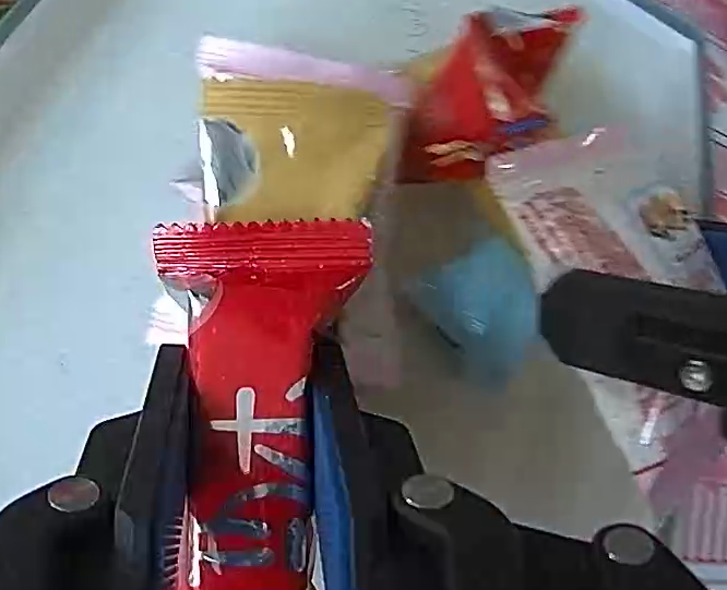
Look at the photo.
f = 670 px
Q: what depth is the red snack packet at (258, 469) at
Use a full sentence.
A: Judging by eye, the red snack packet at (258, 469) is 4.2 in from the camera.
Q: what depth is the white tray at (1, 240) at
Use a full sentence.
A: Judging by eye, the white tray at (1, 240) is 6.1 in from the camera.
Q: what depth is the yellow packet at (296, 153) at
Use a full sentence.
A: Judging by eye, the yellow packet at (296, 153) is 5.1 in from the camera.
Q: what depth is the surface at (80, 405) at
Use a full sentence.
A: Judging by eye, the surface at (80, 405) is 5.9 in from the camera.
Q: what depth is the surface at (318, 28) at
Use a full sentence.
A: Judging by eye, the surface at (318, 28) is 8.3 in from the camera.
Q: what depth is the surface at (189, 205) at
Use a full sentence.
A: Judging by eye, the surface at (189, 205) is 6.9 in from the camera.
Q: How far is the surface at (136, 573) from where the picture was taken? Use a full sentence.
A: The distance between the lens and the surface at (136, 573) is 2.8 in.
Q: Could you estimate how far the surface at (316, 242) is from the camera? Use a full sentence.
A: The camera sees the surface at (316, 242) at a depth of 4.8 in.
